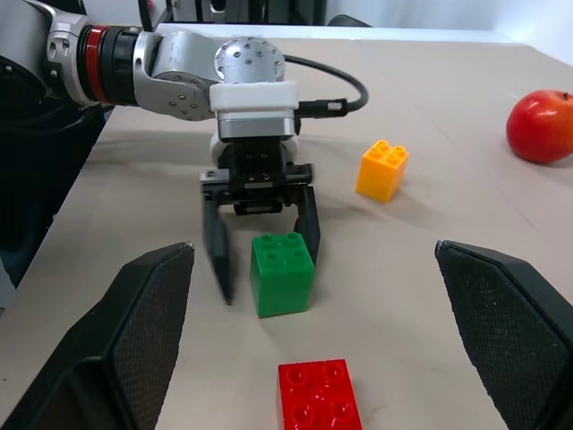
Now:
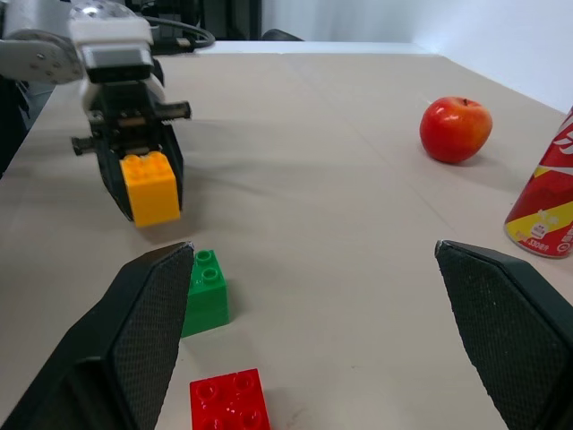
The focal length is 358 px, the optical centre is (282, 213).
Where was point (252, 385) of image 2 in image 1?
[342, 376]
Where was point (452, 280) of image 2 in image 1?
on the gripper
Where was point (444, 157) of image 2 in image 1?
[534, 156]
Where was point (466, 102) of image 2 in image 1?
[566, 96]
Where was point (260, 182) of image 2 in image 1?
[336, 171]
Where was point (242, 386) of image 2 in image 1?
[330, 375]
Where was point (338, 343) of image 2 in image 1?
[419, 343]
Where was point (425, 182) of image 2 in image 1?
[511, 182]
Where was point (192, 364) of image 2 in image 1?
[272, 346]
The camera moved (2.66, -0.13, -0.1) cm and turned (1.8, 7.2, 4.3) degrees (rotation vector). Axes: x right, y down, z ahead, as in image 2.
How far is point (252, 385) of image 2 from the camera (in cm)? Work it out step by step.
In image 1: (342, 376)
Lens distortion: small
With the camera's turn undone = (342, 376) rotated by (-1.8, -7.2, -4.3) degrees = (309, 384)
Shift in x = 309 - 252 = 57 px
Pixels from centre = 309 - 282 = 27 px
Depth = (focal length · move right - pixels from centre · move ahead) / shift = (358 · 2.66 - 27 · (-0.1)) / 57 = (952.28 - (-2.7)) / 57 = 954.98 / 57 = 16.8 cm
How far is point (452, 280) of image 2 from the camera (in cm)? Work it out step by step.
In image 1: it moves with the camera, so can't triangulate
Depth by eye ≈ 9.4 cm
